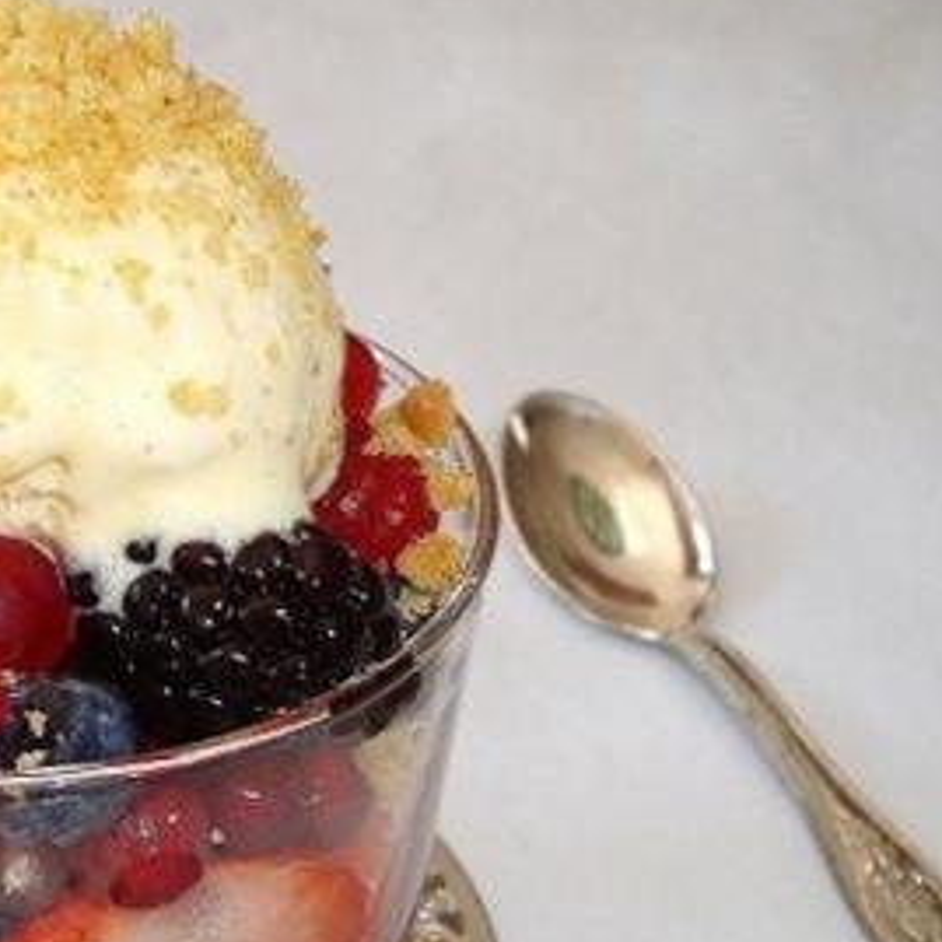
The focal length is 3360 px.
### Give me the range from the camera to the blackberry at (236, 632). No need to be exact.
0.29 m

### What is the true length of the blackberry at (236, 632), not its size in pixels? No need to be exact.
0.03 m

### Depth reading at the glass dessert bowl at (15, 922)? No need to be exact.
0.29 m

